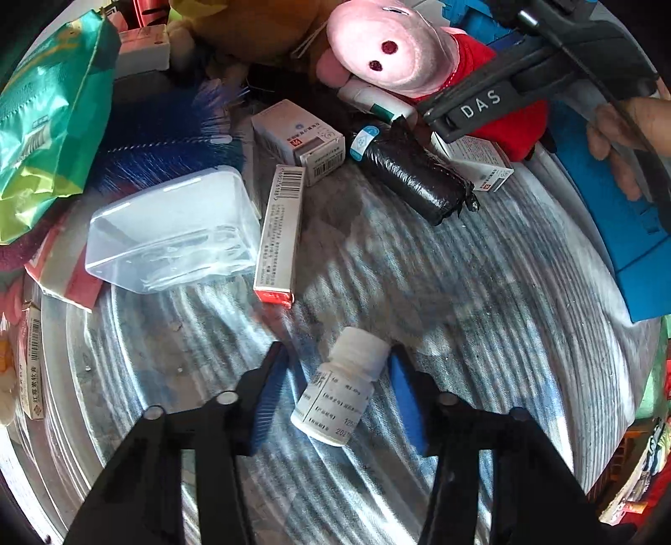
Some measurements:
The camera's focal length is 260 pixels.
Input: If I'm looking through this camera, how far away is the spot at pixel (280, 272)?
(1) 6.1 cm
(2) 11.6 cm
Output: 2
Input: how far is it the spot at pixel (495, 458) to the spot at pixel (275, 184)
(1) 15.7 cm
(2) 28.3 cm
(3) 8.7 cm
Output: 1
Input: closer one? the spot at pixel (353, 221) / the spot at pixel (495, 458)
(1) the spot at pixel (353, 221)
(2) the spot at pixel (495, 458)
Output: 2
